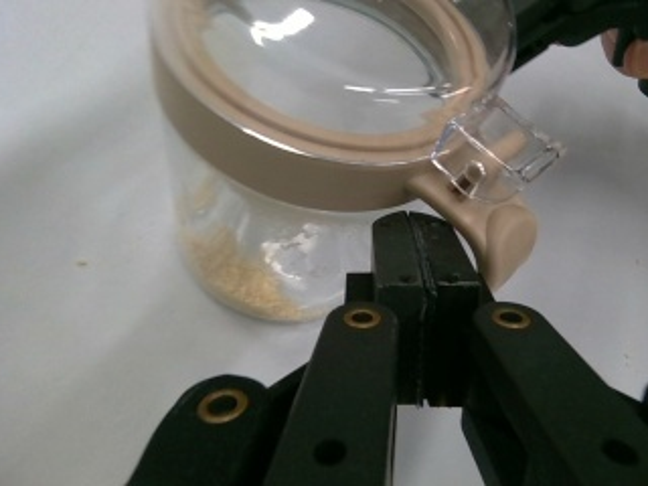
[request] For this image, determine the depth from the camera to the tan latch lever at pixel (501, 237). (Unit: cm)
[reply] It's 9.1 cm away.
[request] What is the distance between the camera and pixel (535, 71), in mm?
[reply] 279 mm, roughly.
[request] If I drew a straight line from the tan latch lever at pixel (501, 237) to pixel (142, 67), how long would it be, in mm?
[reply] It's about 182 mm.
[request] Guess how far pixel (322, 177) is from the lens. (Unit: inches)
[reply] Estimated at 4.1 in.
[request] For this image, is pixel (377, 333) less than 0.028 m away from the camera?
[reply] No.
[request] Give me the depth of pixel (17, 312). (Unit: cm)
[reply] 14.5 cm.
